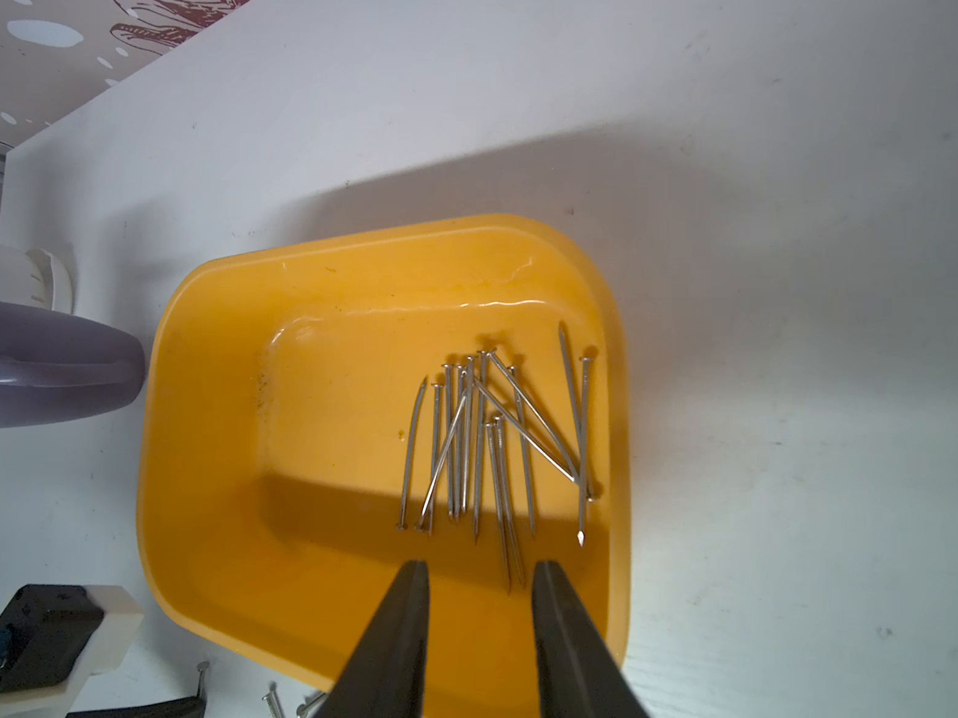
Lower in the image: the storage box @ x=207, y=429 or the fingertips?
the fingertips
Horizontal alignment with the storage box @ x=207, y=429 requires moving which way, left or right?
left
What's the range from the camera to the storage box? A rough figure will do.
around 238 millimeters
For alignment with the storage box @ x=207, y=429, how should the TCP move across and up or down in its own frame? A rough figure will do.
left 158 millimeters, down 59 millimeters
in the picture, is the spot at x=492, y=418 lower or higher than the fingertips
higher
